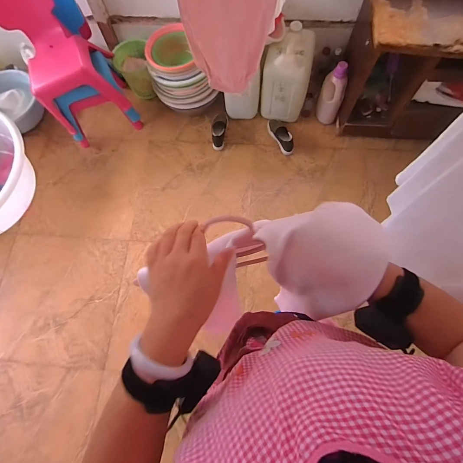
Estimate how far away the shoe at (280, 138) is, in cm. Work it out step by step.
Edge pixels: (270, 120), (291, 154)
Actual span across the view: about 22.1 cm
Apparent span = sqrt((291 - 270)^2 + (154 - 120)^2) = 40 px
Focal length: about 290 px
Depth = focal length * actual span / apparent span = 290 * 22.1 / 40 = 160.2 cm
